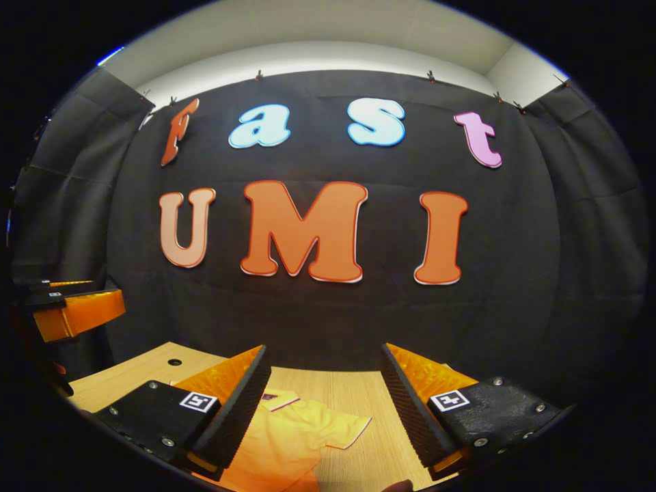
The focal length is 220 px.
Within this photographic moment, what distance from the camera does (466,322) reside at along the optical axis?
576mm

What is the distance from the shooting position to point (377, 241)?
0.58 meters

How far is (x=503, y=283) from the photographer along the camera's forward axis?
0.56m

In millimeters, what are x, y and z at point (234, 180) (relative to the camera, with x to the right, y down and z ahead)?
(-291, -236, 611)

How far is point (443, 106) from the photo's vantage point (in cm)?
57.3

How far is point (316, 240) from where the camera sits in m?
0.58

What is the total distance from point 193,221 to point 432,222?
0.73 m

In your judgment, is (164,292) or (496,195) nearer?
(496,195)

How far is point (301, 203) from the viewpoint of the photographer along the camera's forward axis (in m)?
0.59

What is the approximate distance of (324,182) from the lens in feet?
1.93

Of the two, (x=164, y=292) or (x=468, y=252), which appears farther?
(x=164, y=292)

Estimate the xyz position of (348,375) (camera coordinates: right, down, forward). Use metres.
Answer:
(0.069, 0.476, 0.595)

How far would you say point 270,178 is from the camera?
0.60 metres

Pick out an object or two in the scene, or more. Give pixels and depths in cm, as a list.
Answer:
- wooden table [361,396]: 46.1 cm

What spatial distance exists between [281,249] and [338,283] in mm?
188

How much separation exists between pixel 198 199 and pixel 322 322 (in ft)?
1.95

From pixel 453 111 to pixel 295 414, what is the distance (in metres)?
1.18
